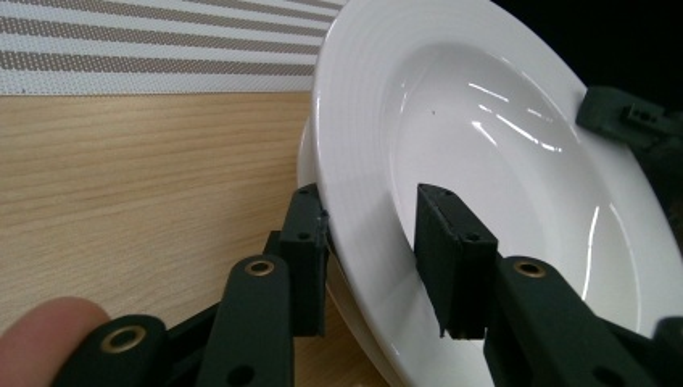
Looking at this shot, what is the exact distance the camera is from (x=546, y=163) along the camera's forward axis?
201mm

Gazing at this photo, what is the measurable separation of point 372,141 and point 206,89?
12.1 centimetres

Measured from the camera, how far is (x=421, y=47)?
154 millimetres

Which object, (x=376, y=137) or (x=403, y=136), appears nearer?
(x=376, y=137)

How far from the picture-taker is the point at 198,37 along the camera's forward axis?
20.7cm

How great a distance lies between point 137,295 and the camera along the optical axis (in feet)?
0.38

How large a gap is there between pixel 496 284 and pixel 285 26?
254mm

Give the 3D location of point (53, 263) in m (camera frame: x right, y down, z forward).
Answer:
(-0.092, 0.022, 0.111)

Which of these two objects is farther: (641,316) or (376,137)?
(641,316)

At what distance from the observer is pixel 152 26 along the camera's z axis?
0.636ft

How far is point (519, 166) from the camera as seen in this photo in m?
0.20

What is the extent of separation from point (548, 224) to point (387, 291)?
0.15 m

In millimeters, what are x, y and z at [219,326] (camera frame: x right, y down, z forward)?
(-19, 21, 55)

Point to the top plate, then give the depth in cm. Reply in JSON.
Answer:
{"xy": [484, 176], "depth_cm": 18.6}

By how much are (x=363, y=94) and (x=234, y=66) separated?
127 mm

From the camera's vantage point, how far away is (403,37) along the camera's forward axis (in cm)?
14.3

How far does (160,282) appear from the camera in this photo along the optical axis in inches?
4.82

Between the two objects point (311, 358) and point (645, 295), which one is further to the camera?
point (645, 295)
